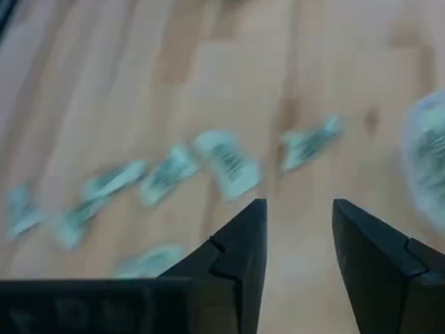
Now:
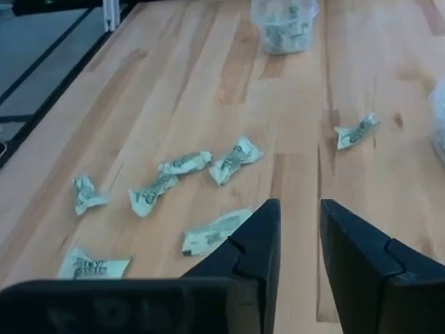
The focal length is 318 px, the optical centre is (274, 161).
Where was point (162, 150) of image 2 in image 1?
[94, 153]
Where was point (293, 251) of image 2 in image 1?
hidden
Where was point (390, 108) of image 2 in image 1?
[364, 100]
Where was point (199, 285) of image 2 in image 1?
on the gripper
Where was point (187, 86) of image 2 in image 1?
[123, 53]
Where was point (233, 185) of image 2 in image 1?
[165, 210]
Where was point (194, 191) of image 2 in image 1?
[124, 215]
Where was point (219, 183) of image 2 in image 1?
[150, 205]
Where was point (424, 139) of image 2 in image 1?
[399, 154]
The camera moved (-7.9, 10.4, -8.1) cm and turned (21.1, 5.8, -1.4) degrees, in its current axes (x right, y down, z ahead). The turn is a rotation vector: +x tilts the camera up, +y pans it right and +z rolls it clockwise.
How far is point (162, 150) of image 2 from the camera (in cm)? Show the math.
In image 1: (94, 153)
Lens distortion: small
Corrected for the turn = (94, 153) rotated by (-21.1, -5.8, 1.4) degrees = (34, 273)
Shift in x = 34 - 162 = -128 px
Pixels from centre = 34 - 274 = -240 px
Depth = (focal length · move right - pixels from centre · move ahead) / shift = (318 · (-7.9) - (-240) · (-8.1)) / (-128) = (-2512.2 - 1944) / (-128) = -4456.2 / (-128) = 34.8 cm
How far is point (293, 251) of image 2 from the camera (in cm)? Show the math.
In image 1: hidden, so can't triangulate
Depth ≈ 25.1 cm
